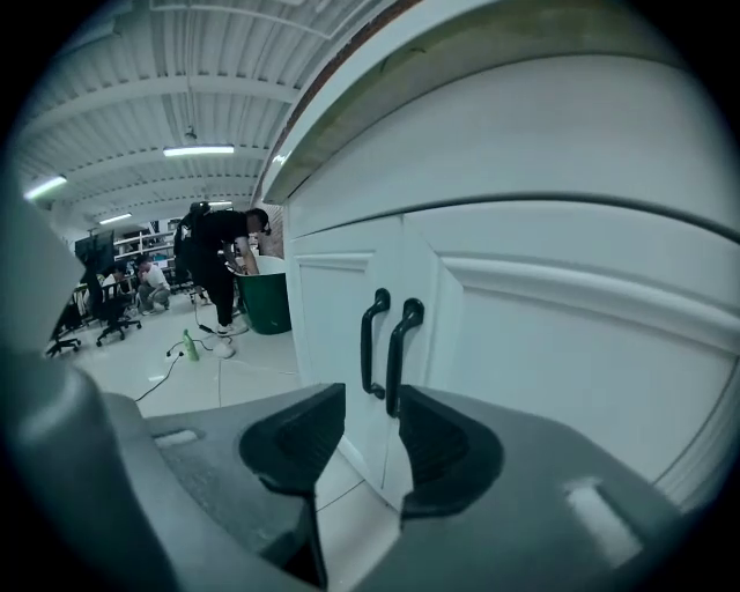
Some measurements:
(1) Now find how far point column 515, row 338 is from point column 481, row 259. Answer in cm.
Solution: I'd say 4.7 centimetres.
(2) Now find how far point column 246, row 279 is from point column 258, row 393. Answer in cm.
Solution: I'd say 86.9 centimetres.
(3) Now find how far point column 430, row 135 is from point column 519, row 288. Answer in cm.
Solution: I'd say 10.9 centimetres.
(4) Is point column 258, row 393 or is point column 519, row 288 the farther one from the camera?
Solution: That would be point column 258, row 393.
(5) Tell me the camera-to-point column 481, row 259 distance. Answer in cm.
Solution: About 8.4 centimetres from the camera.
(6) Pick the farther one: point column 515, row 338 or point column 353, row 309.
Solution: It's point column 353, row 309.
